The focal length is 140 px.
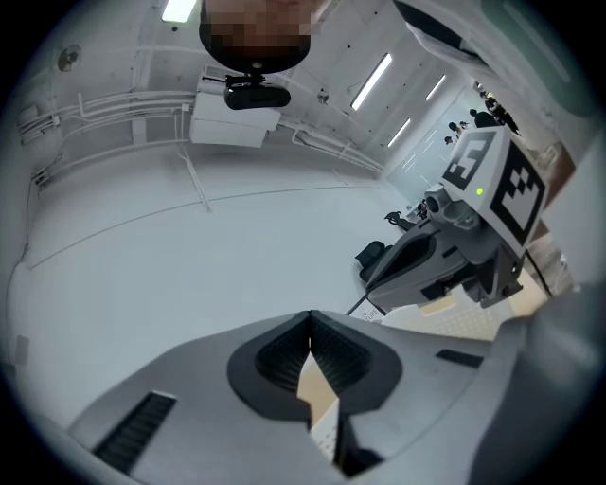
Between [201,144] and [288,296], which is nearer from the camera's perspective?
[288,296]

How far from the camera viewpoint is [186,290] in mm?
614

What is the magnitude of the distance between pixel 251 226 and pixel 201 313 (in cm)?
68.2

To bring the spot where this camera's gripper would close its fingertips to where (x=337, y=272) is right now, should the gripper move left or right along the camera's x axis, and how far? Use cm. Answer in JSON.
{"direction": "right", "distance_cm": 27.9}

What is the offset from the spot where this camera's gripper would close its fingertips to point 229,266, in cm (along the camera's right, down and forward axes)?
(-46.5, 10.1, 70.3)

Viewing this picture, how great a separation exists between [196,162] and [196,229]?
938 millimetres

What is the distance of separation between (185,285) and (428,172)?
21.790 feet

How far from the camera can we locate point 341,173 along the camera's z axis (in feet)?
9.919

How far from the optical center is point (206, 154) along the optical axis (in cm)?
133.3

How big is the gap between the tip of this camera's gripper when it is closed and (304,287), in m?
0.903

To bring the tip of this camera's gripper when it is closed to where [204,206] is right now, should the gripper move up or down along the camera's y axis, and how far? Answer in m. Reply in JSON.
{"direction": "up", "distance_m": 0.329}

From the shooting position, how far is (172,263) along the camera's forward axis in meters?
0.644

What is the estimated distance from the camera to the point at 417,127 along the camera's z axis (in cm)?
347.6

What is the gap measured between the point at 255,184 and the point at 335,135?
2.946 m

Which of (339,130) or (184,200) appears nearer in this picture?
(184,200)

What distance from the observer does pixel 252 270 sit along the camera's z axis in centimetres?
87.2

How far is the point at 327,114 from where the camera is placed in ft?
8.541

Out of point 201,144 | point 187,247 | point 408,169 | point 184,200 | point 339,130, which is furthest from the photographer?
point 408,169

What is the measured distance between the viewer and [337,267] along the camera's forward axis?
1231 millimetres

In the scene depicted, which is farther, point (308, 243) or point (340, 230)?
point (340, 230)

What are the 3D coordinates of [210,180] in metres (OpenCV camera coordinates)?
(-0.874, -0.572, 1.142)

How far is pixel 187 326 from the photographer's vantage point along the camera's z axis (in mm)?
524

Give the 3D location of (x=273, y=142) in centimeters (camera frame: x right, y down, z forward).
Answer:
(-55.2, -176.6, 222.5)

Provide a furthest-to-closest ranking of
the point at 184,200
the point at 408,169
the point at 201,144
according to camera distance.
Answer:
1. the point at 408,169
2. the point at 201,144
3. the point at 184,200

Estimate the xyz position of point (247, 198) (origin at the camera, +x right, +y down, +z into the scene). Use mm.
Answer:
(-516, -394, 1227)

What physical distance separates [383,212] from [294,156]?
2.182m

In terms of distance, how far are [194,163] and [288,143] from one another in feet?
6.042
